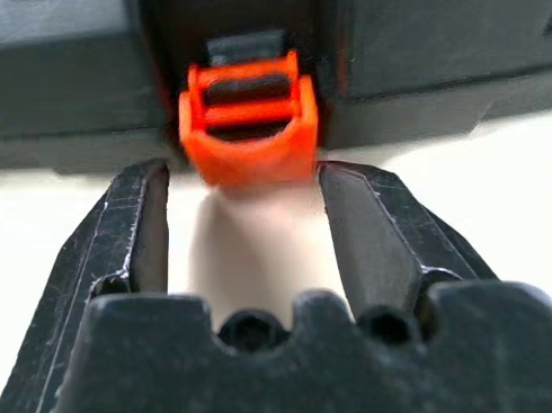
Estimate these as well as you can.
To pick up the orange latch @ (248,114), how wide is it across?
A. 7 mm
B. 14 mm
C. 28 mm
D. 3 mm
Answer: C
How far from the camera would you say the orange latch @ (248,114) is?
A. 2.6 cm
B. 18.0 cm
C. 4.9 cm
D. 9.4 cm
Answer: D
